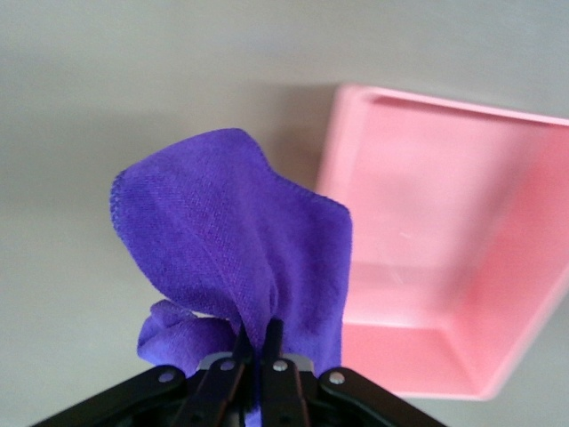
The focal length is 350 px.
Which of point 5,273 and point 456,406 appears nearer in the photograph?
point 5,273

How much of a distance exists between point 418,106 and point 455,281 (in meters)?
0.238

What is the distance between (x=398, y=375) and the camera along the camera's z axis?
0.412m

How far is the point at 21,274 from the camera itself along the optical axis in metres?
0.398

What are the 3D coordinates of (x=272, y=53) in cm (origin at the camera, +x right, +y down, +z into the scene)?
(-1.3, -14.3, 30.5)

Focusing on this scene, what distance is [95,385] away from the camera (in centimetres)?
49.7

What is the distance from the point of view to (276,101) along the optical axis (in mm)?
324

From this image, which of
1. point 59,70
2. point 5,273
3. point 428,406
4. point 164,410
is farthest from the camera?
point 428,406

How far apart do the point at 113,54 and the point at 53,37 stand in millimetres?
48

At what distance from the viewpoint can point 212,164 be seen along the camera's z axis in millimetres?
168

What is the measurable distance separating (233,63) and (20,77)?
187mm

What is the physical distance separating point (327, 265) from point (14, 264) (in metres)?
0.396

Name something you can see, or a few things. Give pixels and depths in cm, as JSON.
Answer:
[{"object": "pink tray", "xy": [444, 267], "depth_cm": 42.8}, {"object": "cloth", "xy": [236, 240], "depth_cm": 16.4}]

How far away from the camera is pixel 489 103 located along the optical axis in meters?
0.337

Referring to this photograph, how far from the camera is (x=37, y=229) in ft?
1.218

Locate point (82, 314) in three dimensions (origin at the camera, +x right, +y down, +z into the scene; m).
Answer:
(-0.259, 0.126, 0.432)

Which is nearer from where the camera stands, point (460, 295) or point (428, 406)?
point (460, 295)

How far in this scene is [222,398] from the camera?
0.095 metres
